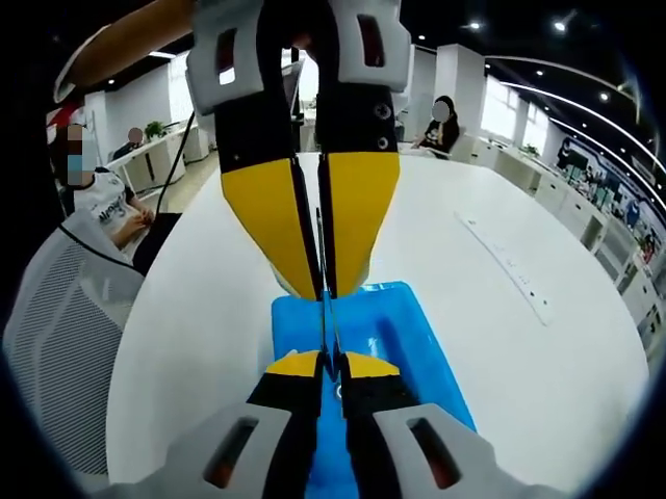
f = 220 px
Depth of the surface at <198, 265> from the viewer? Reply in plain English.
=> About 27.3 centimetres from the camera.
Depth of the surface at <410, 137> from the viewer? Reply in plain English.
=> About 362.6 centimetres from the camera.
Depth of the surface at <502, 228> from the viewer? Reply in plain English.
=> About 39.2 centimetres from the camera.
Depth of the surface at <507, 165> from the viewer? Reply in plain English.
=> About 204.8 centimetres from the camera.
